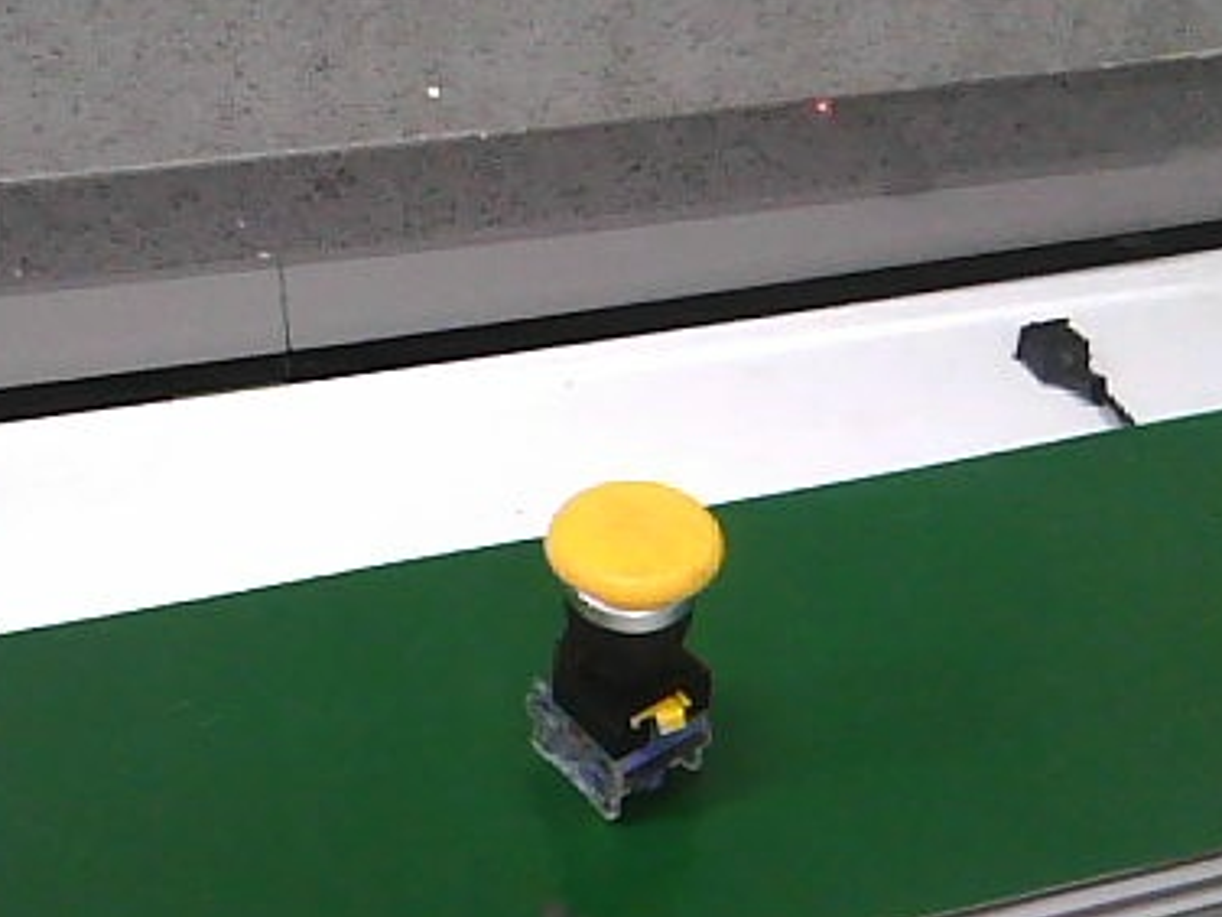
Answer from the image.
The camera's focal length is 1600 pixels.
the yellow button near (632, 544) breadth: 0.037 m.
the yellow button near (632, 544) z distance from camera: 0.338 m.
